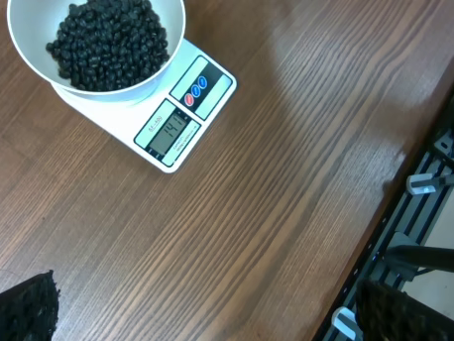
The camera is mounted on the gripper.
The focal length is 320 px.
To point the jaws dead-on at the white bowl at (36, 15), how much should they move horizontally and vertically in the tool frame in mm?

Left 184 mm, up 79 mm.

Is the scale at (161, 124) less than 600 mm away from the gripper tips or not?

Yes.

If the end effector travels 600 mm straight along where it's pointed, does it stop short of the white bowl?

No.

